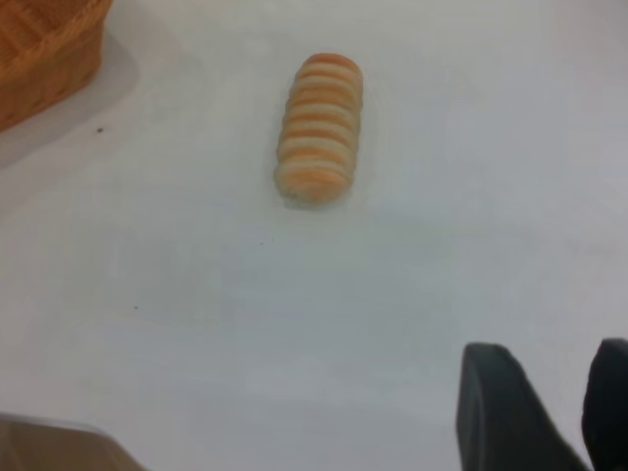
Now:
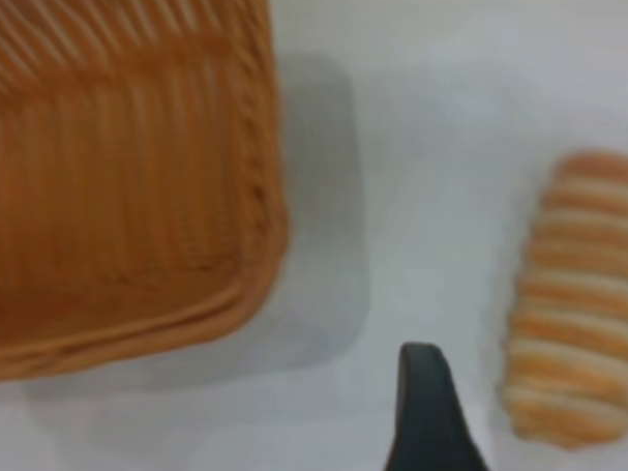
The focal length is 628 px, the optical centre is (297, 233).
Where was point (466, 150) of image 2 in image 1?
[254, 69]
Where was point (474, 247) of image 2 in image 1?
[261, 117]
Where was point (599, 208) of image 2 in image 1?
[327, 76]
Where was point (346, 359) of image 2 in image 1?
[181, 179]
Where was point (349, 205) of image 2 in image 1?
[180, 96]
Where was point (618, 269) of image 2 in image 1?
[337, 104]
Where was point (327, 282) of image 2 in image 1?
[166, 138]
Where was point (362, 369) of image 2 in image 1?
[192, 183]
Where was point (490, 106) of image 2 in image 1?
[268, 47]
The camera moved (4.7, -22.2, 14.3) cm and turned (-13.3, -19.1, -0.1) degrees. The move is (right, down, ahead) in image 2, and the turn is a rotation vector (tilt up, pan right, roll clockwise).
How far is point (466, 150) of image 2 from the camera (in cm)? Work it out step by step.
Match in image 1: (254, 69)
Lens distortion: small
Without the rotation = (254, 69) rotated by (13.3, 19.1, 0.1) degrees = (475, -111)
Parallax in y = -111 - 150 = -261 px
Pixels from centre = -111 - 233 = -344 px
Depth = (focal length * move down - pixels from centre * move ahead) / parallax = (628 * (-22.2) - (-344) * 14.3) / (-261) = (-13941.6 - (-4919.2)) / (-261) = -9022.4 / (-261) = 34.6 cm
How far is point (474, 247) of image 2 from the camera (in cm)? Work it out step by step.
Match in image 1: (261, 117)
Lens distortion: small
Without the rotation = (261, 117) rotated by (13.3, 19.1, 0.1) degrees = (482, -53)
Parallax in y = -53 - 247 = -300 px
Pixels from centre = -53 - 233 = -286 px
Depth = (focal length * move down - pixels from centre * move ahead) / parallax = (628 * (-22.2) - (-286) * 14.3) / (-300) = (-13941.6 - (-4089.8)) / (-300) = -9851.8 / (-300) = 32.8 cm
